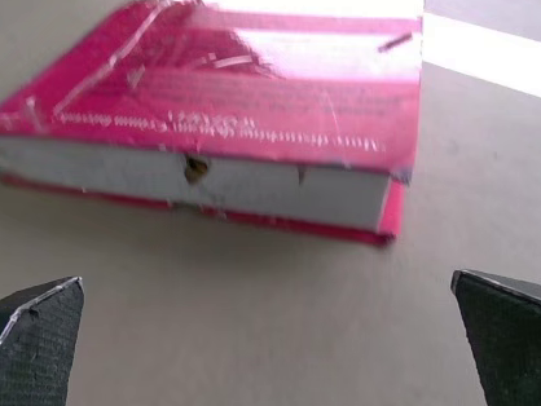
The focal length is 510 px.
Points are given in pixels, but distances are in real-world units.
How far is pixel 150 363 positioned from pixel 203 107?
91 millimetres

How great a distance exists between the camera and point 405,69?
7.84 inches

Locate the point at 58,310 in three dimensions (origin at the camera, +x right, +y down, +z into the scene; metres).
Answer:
(-0.036, 0.019, 0.083)

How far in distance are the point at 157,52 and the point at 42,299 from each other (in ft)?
0.528

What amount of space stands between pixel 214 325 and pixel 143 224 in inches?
1.89

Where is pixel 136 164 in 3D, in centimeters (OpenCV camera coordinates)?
(-4.5, -1.3, 16.9)

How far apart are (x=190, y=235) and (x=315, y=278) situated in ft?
0.137

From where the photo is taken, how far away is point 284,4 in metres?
0.254

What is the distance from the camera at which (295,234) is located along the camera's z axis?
0.538ft

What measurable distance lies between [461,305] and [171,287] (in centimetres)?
7.9

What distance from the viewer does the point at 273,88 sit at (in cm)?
18.8

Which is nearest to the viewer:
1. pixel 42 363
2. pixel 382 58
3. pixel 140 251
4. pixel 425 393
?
pixel 42 363

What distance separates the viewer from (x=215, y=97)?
0.185 m

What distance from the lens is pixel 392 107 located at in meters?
0.177

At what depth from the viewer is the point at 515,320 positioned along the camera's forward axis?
0.273 feet

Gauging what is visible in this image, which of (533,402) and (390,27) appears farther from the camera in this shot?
(390,27)

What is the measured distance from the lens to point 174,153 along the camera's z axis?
0.533 ft

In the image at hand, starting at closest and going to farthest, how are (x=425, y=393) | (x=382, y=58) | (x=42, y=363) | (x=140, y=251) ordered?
(x=42, y=363), (x=425, y=393), (x=140, y=251), (x=382, y=58)

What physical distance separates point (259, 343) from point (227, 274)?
0.083ft

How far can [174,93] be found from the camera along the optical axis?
18.7cm

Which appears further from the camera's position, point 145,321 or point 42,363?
point 145,321

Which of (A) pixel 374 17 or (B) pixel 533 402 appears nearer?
(B) pixel 533 402

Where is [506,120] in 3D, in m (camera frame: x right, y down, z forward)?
(0.094, -0.033, 0.215)
